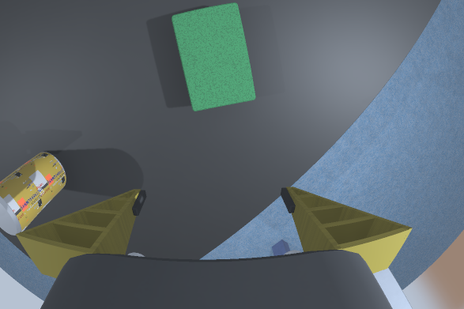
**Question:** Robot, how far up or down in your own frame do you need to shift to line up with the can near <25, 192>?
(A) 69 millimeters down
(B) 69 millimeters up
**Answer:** A

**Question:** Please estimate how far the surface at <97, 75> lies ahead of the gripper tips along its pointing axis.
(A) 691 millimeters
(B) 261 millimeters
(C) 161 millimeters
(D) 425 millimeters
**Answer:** C

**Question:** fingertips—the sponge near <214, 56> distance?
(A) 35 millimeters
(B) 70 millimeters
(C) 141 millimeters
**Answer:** C

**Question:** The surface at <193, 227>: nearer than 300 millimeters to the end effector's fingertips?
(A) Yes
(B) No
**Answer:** A

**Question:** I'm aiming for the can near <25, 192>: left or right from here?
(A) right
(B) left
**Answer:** B

